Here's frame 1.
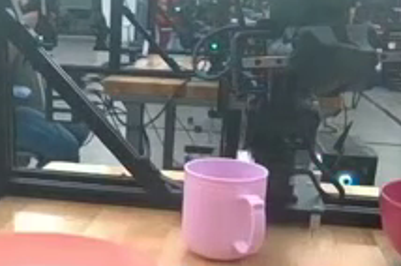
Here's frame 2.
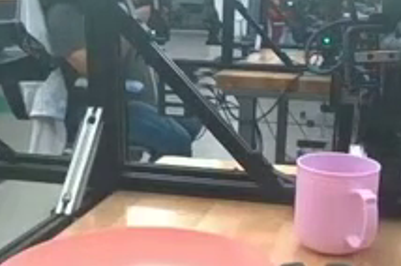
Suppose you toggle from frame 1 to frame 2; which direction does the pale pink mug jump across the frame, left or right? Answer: right
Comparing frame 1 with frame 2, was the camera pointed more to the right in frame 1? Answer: yes
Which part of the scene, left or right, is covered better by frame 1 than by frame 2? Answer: right
